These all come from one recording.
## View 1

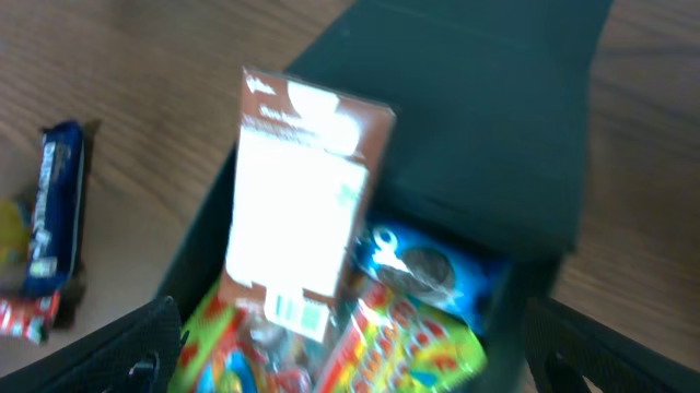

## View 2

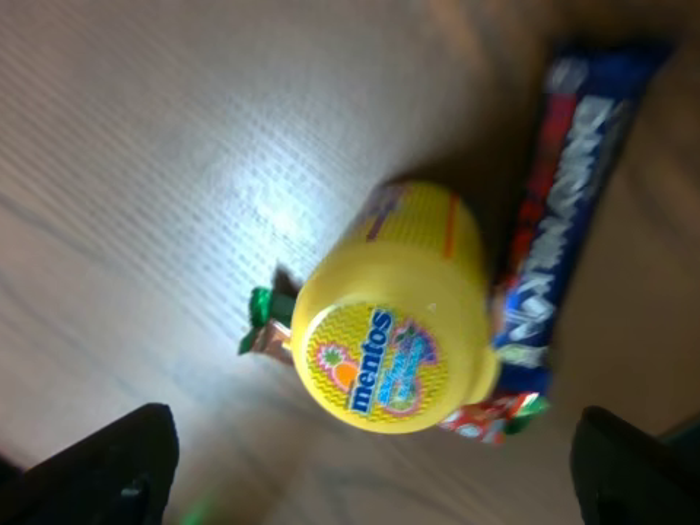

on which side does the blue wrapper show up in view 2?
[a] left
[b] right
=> b
